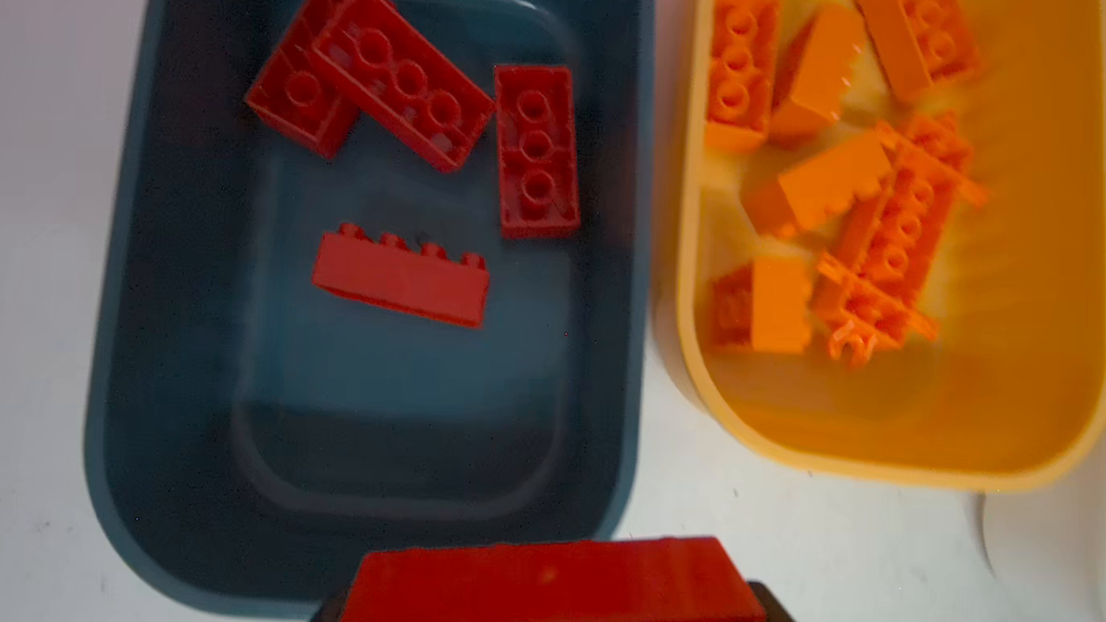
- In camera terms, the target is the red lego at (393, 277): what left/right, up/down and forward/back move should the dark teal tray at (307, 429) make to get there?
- 1.6 in to the right, 2.2 in up and 0.8 in back
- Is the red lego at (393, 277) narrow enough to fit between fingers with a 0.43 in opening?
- no
